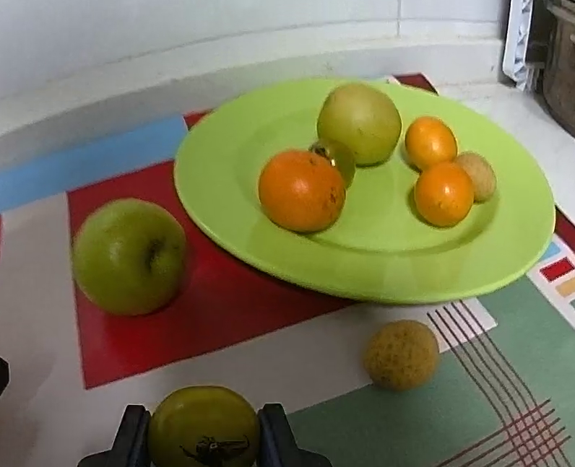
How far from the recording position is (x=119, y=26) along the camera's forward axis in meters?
0.266

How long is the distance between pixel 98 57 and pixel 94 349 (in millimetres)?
207

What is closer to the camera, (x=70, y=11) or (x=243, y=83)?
(x=70, y=11)

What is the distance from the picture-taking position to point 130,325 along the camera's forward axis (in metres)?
0.182

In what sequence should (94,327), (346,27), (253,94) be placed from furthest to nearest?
(346,27) → (253,94) → (94,327)

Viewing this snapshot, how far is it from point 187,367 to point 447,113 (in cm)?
24.9

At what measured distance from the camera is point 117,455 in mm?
78

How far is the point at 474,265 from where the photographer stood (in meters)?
0.189

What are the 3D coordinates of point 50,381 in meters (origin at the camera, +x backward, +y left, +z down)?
(-0.159, 0.098, 0.061)

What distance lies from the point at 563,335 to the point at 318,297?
12.1 cm

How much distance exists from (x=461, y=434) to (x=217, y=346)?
4.08 inches

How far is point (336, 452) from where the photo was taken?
14.1 cm

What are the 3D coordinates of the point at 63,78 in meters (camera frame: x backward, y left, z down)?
(-0.269, 0.149, -0.114)

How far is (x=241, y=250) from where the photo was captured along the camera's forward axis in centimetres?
18.9

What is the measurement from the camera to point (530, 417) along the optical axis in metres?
0.148

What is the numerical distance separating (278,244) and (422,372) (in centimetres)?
8.4

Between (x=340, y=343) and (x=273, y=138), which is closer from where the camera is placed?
(x=340, y=343)

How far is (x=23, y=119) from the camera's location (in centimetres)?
26.2

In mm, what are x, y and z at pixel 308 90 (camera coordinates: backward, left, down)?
(-321, -18, -107)

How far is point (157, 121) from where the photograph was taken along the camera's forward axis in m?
0.299

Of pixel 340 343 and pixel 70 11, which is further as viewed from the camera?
pixel 70 11

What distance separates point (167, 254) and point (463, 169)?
154 mm

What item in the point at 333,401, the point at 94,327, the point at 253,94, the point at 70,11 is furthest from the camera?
the point at 253,94
